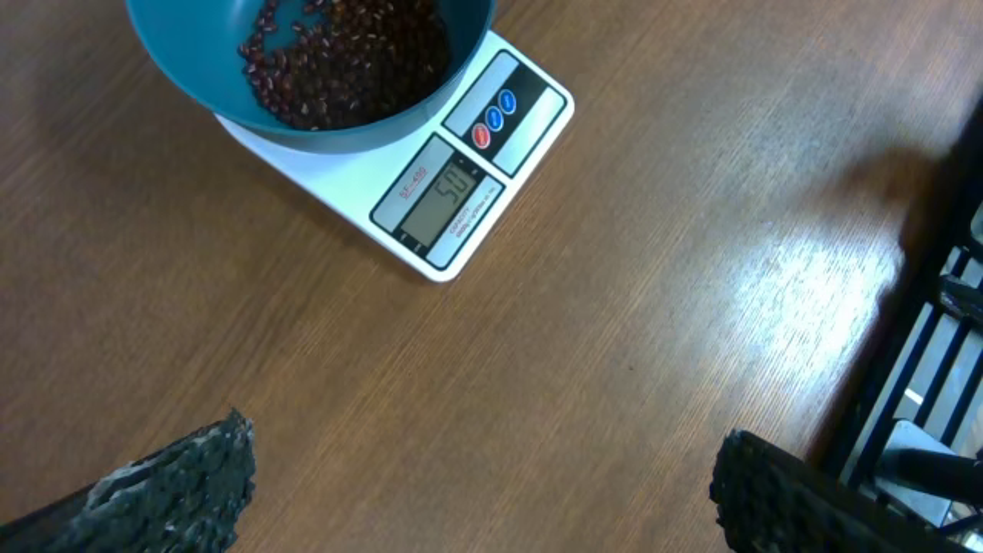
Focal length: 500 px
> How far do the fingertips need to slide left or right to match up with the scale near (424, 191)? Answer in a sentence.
The lateral offset of the scale near (424, 191) from the gripper fingertips is 4.1 cm to the left.
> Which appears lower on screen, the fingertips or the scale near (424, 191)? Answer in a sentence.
The fingertips are lower in the picture.
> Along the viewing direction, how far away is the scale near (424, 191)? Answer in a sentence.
The distance between the lens and the scale near (424, 191) is 30.2 cm.
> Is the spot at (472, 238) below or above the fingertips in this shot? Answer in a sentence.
In the shot, the spot at (472, 238) is above the fingertips.
